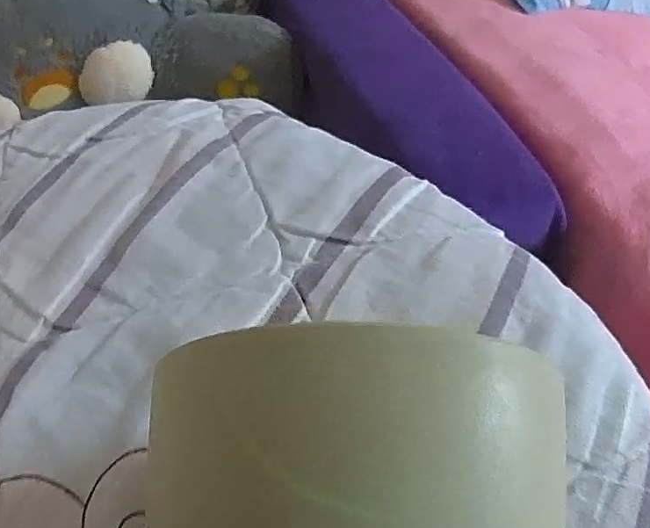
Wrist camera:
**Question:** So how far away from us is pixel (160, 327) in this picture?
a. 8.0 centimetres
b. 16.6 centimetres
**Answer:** b

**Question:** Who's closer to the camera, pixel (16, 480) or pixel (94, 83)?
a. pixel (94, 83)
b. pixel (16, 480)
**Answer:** b

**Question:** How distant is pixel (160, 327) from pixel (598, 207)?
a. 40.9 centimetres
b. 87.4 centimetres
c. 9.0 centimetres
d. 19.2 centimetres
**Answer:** a

